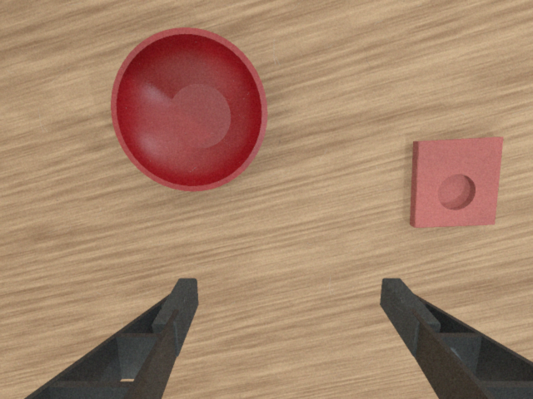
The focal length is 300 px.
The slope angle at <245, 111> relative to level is 38°.
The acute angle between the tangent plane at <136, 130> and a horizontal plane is 51°.
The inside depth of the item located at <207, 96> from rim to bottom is 1.0 inches.
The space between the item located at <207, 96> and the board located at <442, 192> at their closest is 4.0 inches.
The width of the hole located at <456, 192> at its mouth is 1.0 inches.
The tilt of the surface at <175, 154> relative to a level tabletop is 35°.
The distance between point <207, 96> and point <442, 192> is 7.0 inches.
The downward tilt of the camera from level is 78°.
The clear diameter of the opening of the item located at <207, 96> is 3.5 inches.
